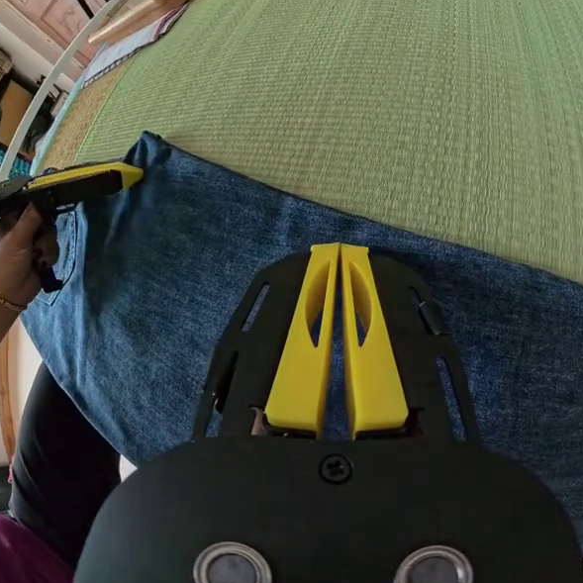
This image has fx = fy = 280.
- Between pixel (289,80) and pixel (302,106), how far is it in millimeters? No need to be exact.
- Around 53 mm
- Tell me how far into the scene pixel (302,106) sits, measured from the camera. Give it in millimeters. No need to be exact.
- Around 260 mm
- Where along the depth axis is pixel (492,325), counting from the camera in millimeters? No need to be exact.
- Around 164 mm
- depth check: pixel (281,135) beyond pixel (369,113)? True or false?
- True
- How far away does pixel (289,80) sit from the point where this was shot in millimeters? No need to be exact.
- Around 272 mm
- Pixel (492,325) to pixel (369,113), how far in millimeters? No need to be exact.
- Around 223 mm
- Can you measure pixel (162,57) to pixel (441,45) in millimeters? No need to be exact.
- Around 516 mm
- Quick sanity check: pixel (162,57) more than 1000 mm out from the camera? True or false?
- False
